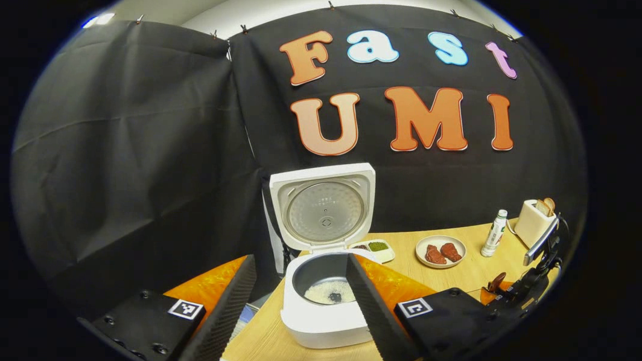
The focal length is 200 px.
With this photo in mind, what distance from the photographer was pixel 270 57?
32.74 inches

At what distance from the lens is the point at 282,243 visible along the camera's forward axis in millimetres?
1158

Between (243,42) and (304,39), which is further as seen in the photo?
(243,42)

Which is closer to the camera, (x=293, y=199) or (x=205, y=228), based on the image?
(x=293, y=199)

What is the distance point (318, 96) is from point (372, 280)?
0.875 metres

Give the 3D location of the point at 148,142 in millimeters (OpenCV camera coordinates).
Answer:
(-579, -149, 445)

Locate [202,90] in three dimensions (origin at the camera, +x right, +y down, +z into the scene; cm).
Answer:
(-54.5, -48.8, 69.0)

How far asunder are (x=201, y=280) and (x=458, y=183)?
2.994 ft

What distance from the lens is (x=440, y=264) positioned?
19.35 inches

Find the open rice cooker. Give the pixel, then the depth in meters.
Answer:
(325, 311), 0.282 meters

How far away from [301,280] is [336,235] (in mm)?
169

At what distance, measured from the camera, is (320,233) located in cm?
49.8

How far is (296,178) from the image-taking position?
0.410m

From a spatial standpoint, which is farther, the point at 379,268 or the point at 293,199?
the point at 293,199

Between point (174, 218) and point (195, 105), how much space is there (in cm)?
54.5

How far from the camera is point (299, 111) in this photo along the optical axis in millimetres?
874

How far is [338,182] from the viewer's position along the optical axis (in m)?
0.427

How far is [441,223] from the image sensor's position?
773 mm
